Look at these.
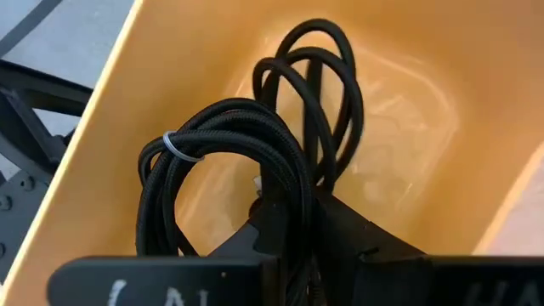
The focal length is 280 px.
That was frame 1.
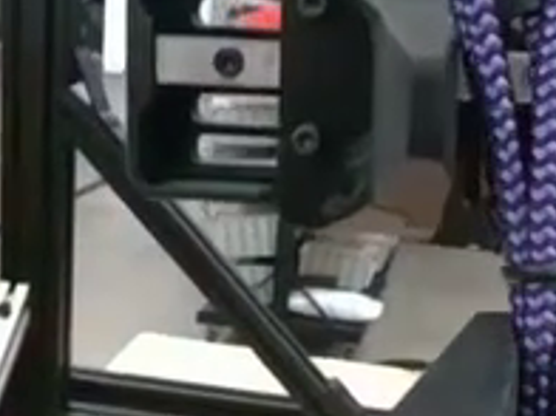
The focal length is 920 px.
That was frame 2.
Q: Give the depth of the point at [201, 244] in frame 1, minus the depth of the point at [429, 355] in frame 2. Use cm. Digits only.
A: -254.7
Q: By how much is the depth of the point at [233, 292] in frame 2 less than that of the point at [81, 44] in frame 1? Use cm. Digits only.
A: 50.4
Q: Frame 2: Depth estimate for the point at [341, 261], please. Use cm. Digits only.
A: 286.3
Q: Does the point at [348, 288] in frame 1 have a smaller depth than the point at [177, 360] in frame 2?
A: Yep.
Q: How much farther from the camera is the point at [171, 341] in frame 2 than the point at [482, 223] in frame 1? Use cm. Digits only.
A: 67.0
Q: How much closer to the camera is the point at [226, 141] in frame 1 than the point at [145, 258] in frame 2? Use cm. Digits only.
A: 322.0
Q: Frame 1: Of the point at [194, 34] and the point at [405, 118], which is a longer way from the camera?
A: point at [405, 118]
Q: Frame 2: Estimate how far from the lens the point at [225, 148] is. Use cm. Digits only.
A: 17.9
